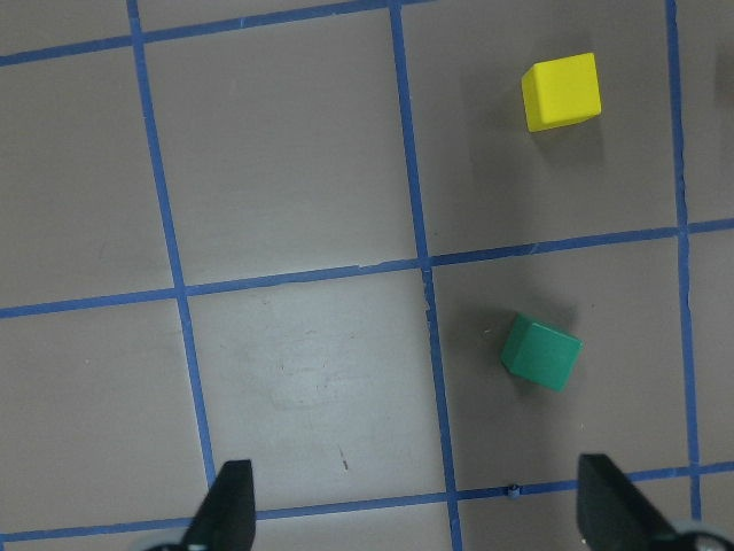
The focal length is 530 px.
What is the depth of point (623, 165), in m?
0.492
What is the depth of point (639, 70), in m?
0.481
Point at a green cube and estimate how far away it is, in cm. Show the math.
Location: (539, 352)
Opposite edges: (508, 339), (572, 367)
Span in pixels = √((572 - 508)² + (367 - 339)²) = 70 px
True span ≈ 6.0 cm
Distance from the camera = focal length · true span / span in pixels = 530 · 6.0 / 70 = 45.4 cm
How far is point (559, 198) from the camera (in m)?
0.498
